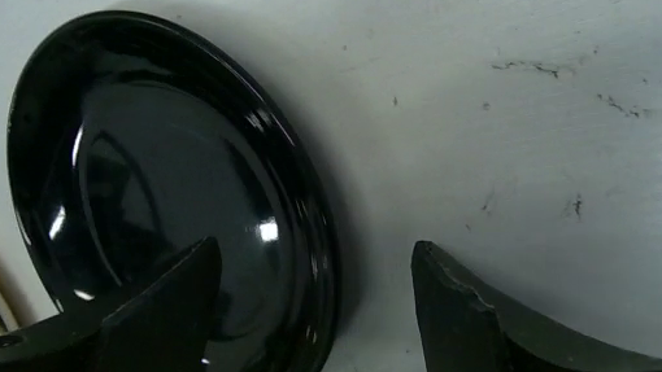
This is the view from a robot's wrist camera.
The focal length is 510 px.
can u tell if the glossy black plate at <159, 192> is left or right of gripper Left
How far must the end effector move forward until its tips are level with the glossy black plate at <159, 192>? 3.6 cm
